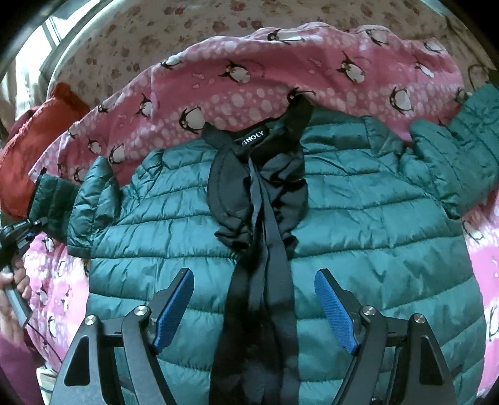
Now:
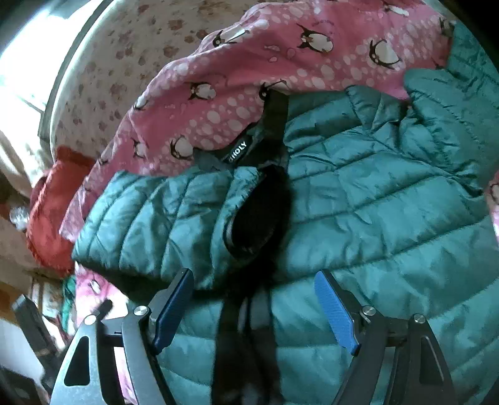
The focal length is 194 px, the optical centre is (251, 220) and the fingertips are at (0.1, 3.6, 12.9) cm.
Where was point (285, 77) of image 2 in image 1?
[316, 89]
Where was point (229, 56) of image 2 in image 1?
[278, 52]
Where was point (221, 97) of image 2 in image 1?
[253, 85]
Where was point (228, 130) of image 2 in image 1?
[246, 117]
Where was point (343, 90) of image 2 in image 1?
[359, 117]
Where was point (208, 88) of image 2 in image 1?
[245, 72]
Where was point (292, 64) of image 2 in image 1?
[325, 81]
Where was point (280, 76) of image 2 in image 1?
[312, 87]
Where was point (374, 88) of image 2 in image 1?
[384, 124]
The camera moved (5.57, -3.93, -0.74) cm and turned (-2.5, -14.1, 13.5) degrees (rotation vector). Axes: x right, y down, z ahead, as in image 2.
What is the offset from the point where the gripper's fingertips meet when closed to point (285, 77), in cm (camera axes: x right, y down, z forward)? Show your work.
Same point in image 1: (316, 89)
Lens distortion: significant, but it mostly cancels in the depth
Corrected for the turn = (316, 89) rotated by (2.5, 14.1, -13.5) degrees = (338, 42)
Shift in x = 338 - 285 = 53 px
Pixels from centre = 338 - 251 = 87 px
Depth = (focal length × move right - pixels from centre × move ahead) / shift = (194 × 5.57 - 87 × (-0.74)) / 53 = (1080.58 - (-64.38)) / 53 = 1144.96 / 53 = 21.6 cm
Right of the camera ≈ 4.8 cm
Down from the camera ≈ -20.4 cm
From the fingertips = (right, down, depth) - fingertips = (4.8, -20.4, 21.6) - (0.1, 3.6, 12.9) = (4.7, -24.0, 8.7) cm
Between the fingers? no
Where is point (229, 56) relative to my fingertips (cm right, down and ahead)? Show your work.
Same point in image 1: (278, 52)
Lens distortion: significant, but it mostly cancels in the depth
Corrected for the turn = (278, 52) rotated by (2.5, 14.1, -13.5) degrees = (285, 21)
Shift in x = 285 - 229 = 56 px
Pixels from centre = 285 - 251 = 34 px
Depth = (focal length × move right - pixels from centre × move ahead) / shift = (194 × 5.57 - 34 × (-0.74)) / 56 = (1080.58 - (-25.16)) / 56 = 1105.74 / 56 = 19.7 cm
Right of the camera ≈ -3.1 cm
Down from the camera ≈ -23.3 cm
From the fingertips = (right, down, depth) - fingertips = (-3.1, -23.3, 19.7) - (0.1, 3.6, 12.9) = (-3.2, -26.9, 6.8) cm
Between the fingers? no
